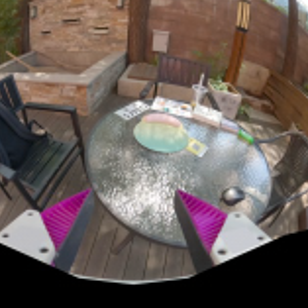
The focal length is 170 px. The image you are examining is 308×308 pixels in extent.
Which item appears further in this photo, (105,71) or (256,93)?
(256,93)

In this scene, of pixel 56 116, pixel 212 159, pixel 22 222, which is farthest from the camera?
pixel 56 116

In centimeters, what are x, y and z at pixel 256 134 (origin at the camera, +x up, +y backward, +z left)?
(23.7, -229.5, -158.6)

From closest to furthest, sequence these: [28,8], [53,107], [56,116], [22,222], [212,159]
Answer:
[22,222], [212,159], [53,107], [56,116], [28,8]

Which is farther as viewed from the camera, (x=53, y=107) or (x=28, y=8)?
(x=28, y=8)

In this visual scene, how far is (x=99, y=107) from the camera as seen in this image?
2.195 meters

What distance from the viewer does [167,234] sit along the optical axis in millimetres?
412

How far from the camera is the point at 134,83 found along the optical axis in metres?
2.394

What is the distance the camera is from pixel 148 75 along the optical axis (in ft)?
8.534

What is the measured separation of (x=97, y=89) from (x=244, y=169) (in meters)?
1.984

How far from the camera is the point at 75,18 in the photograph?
8.021ft

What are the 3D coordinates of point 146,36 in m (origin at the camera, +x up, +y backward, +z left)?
(2.407, -2.945, 0.101)

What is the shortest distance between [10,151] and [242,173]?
116.7cm

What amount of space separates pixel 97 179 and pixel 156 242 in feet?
0.842

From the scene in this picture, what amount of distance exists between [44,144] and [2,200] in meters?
0.723

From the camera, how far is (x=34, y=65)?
3028mm

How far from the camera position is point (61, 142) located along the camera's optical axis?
1.022m

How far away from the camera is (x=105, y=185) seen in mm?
496

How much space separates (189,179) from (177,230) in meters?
0.192

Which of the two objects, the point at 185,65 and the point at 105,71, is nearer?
the point at 185,65

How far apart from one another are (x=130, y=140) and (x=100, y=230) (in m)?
0.765

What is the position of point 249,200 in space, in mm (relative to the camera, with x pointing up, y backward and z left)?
(-178, -524, -345)

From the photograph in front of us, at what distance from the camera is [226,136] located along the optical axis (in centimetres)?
77.5
